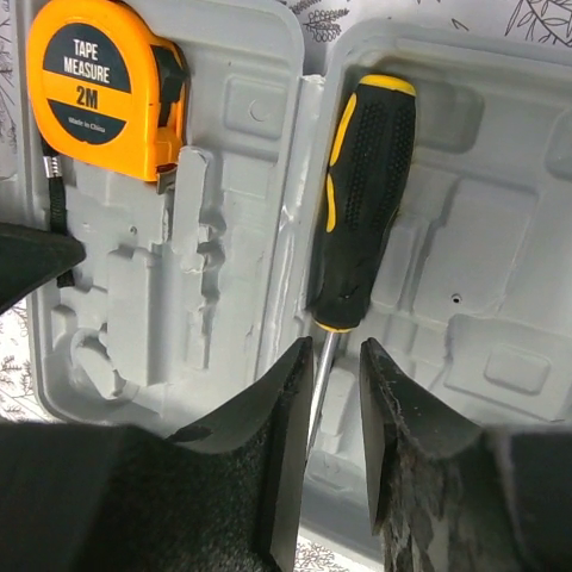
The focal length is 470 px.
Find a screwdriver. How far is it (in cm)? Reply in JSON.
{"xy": [372, 151], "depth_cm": 14.2}
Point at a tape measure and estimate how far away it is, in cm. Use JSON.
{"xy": [104, 78], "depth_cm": 16.3}
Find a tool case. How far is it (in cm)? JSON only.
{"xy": [546, 280], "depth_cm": 15.3}
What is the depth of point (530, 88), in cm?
13.3
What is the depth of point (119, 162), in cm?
17.3
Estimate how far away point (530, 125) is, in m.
0.14
